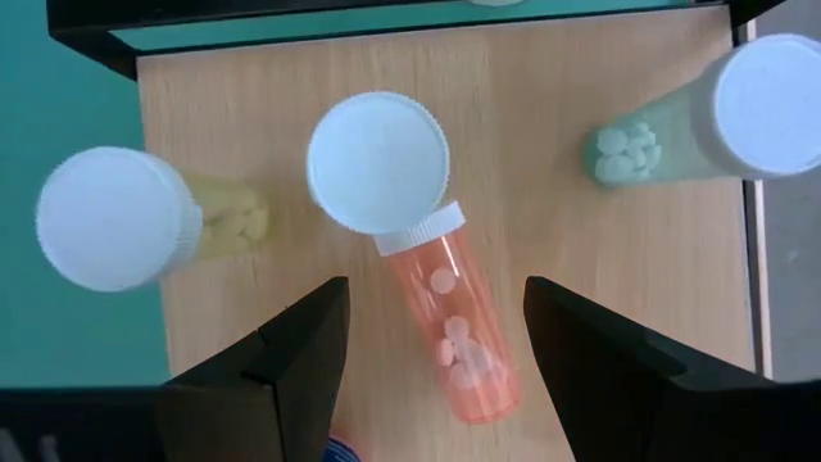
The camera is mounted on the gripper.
- the yellow bottle near column 122, row 220 breadth (millimetres): 23
- sensor-to-teal bottle near column 719, row 122 distance (millimetres): 78
